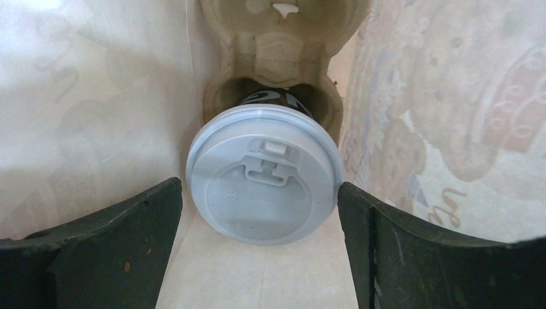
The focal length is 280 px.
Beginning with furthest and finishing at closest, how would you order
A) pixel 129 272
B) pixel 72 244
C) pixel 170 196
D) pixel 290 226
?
pixel 290 226 > pixel 170 196 > pixel 129 272 > pixel 72 244

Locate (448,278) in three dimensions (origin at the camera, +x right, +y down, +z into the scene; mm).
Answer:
(37, 26, 57)

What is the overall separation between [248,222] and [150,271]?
0.061m

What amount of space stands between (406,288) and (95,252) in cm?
8.7

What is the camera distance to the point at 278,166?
14.4 cm

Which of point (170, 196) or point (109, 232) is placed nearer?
point (109, 232)

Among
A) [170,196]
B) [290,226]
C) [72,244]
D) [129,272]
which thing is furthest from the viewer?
[290,226]

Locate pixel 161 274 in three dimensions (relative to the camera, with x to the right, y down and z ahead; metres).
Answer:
(-0.049, 0.055, 0.123)

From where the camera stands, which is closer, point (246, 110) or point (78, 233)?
point (78, 233)

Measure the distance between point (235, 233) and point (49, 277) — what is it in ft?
0.351

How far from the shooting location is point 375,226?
9.6 centimetres

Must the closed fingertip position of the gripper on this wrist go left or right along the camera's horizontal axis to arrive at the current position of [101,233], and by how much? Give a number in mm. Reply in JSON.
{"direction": "left", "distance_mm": 44}

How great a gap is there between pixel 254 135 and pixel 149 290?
81 millimetres

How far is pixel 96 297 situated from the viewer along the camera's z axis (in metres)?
0.079

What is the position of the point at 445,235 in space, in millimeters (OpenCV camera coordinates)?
(49, 23, 77)

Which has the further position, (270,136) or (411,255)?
(270,136)

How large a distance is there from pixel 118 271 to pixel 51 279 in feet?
0.095

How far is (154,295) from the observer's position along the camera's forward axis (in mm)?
117

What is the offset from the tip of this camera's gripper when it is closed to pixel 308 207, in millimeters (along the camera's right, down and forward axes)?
(27, 12, 4)

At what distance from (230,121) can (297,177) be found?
0.153ft

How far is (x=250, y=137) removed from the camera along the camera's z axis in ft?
0.453

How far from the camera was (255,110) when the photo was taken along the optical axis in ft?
0.478

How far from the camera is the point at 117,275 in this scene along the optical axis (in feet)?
0.291

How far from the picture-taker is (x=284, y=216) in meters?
0.158

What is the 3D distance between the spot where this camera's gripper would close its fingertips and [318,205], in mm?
34

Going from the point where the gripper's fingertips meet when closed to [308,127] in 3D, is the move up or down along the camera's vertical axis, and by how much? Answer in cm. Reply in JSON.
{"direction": "up", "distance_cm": 3.2}

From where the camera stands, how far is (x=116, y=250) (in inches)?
3.48
